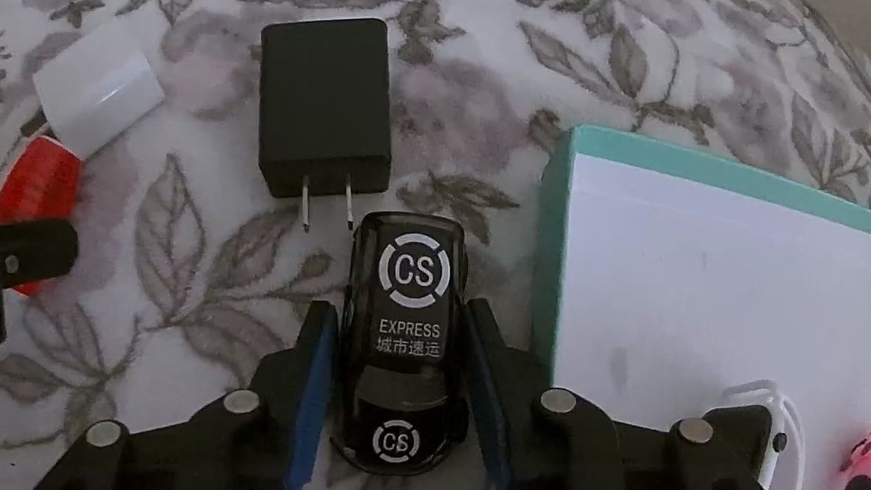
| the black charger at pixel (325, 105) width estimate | 4 cm |
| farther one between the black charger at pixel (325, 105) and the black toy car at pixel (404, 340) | the black charger |
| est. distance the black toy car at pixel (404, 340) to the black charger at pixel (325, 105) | 7 cm |
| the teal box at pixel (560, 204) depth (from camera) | 12 cm |
